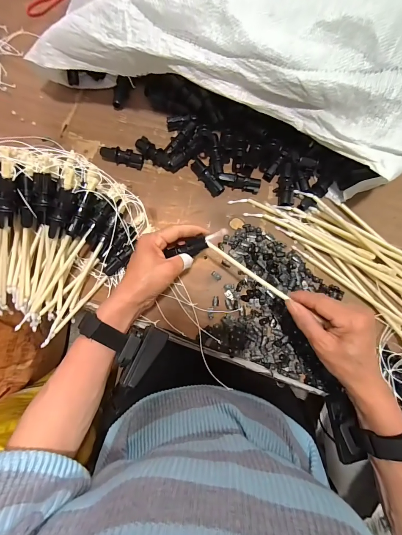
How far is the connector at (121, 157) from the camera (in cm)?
44.9
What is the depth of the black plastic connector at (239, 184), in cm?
44.0
